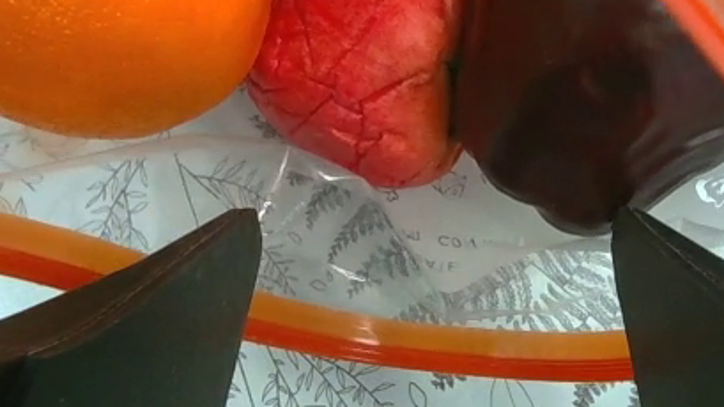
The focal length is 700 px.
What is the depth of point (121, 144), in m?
0.224
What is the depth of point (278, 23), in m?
0.159
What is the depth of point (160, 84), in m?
0.141
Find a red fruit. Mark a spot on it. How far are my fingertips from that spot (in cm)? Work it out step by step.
Where the fingertips would meet: pixel (433, 226), depth ≈ 14.9 cm
Red fruit: pixel (351, 76), depth ≈ 15.6 cm
Ahead = object depth - fingertip depth = 15.6 - 14.9 = 0.7 cm
Right of the fingertips ≈ -1.8 cm
Down from the fingertips ≈ -3.3 cm
Distance = sqrt(ahead^2 + right^2 + down^2) = sqrt(0.7^2 + (-1.8)^2 + (-3.3)^2) = 3.8 cm
